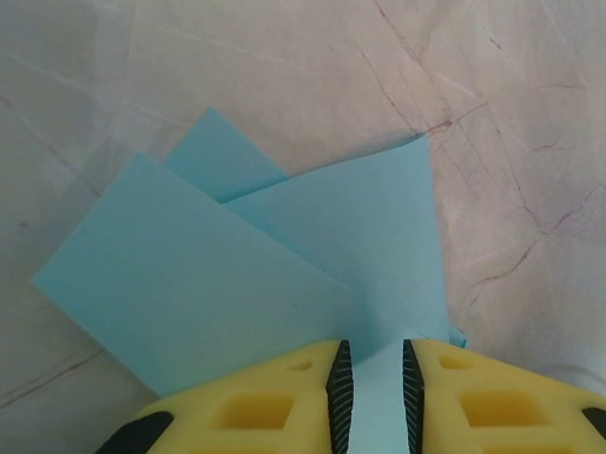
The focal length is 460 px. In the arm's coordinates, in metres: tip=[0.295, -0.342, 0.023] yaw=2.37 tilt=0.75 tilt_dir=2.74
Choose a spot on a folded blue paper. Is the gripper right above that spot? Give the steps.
Folded blue paper: pixel (296, 244)
Where the gripper would land: (358, 351)
Offset right in the image ≈ -0.014 m
Offset up in the image ≈ 0.026 m
Image right, in the arm's axes = (cos(yaw), sin(yaw)) = (cos(2.37), sin(2.37)) = (-0.717, 0.697)
Image up, in the arm's axes = (-sin(yaw), cos(yaw)) = (-0.697, -0.717)
Move = offset right · image right + offset up · image up = -0.014 · (-0.717, 0.697) + 0.026 · (-0.697, -0.717) = (-0.008, -0.028) m
New position = tip + move = (0.295, -0.342) + (-0.008, -0.028) = (0.287, -0.370) m
Length of the move = √((-0.008)² + (-0.028)²) = 0.029 m
Lined up (within 0.02 m)? 0.029 ≥ 0.02, so no
